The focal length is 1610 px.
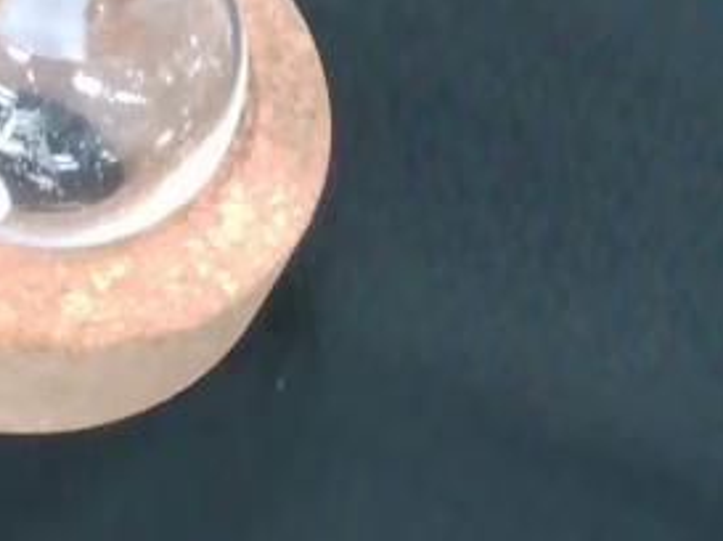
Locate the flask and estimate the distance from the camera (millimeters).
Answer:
[43,38], 192 millimeters

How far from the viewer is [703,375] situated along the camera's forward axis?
0.263 m

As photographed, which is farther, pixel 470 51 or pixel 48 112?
pixel 470 51

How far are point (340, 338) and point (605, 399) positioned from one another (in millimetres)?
44

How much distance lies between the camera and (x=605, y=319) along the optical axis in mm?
262

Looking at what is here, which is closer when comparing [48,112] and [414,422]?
[48,112]

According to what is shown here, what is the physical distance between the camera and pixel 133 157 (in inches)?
7.95

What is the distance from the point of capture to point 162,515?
222 mm

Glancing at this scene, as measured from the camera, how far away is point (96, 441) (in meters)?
0.224

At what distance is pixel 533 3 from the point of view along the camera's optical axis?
0.287 meters

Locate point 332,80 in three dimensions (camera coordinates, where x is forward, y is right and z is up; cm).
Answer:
(26.5, -0.5, 3.1)

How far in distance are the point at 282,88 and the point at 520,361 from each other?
6.1cm

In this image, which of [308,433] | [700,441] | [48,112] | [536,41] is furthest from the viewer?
[536,41]

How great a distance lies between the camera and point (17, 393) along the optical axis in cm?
20.5

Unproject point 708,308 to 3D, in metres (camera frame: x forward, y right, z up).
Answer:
(0.270, 0.058, -0.006)

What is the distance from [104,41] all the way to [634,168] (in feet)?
0.377

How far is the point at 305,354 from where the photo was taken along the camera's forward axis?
0.790 feet

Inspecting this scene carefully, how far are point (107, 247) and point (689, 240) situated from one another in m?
0.114
